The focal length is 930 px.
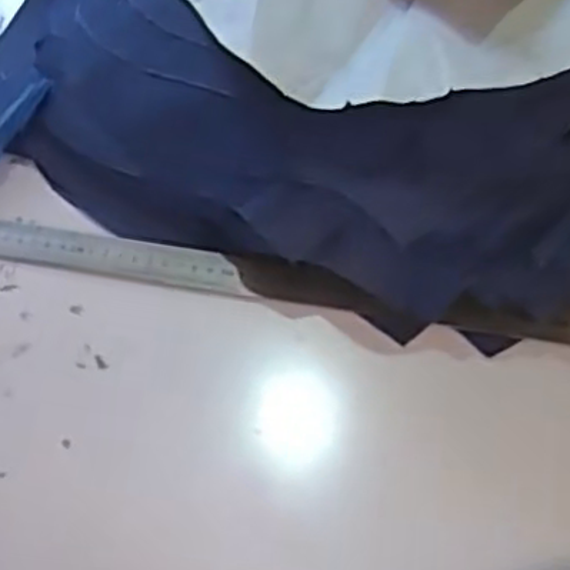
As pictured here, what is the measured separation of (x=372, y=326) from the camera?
569mm

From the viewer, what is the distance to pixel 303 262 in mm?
572

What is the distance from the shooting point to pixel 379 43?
1.810ft

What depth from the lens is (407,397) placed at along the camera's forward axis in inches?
21.55

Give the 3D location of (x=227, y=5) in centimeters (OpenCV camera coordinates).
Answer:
(-3.9, -19.0, 61.2)

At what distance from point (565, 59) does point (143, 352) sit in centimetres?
28.9

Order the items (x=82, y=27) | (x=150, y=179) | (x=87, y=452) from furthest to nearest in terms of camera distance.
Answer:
(x=82, y=27) > (x=150, y=179) > (x=87, y=452)

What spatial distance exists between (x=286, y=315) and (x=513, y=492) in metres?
0.158

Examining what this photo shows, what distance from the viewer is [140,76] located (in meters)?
0.635

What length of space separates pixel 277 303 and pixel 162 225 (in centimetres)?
9.5

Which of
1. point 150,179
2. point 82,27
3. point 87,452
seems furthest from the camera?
point 82,27

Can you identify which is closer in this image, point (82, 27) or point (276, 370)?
point (276, 370)

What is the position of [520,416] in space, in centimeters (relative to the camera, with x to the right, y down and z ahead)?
(12.9, 7.0, 54.2)

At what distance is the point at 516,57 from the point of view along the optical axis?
0.514m

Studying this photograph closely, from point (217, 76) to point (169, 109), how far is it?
0.043 meters

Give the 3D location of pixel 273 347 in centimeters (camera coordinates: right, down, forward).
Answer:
(-0.8, 3.6, 56.0)

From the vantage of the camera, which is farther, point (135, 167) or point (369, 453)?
point (135, 167)

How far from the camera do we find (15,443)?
1.704 feet

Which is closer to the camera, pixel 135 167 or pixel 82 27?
pixel 135 167

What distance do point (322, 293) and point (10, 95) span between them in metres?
0.296

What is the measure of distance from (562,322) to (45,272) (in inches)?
12.52

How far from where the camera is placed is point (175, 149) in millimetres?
599

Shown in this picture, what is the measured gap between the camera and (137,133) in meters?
0.618
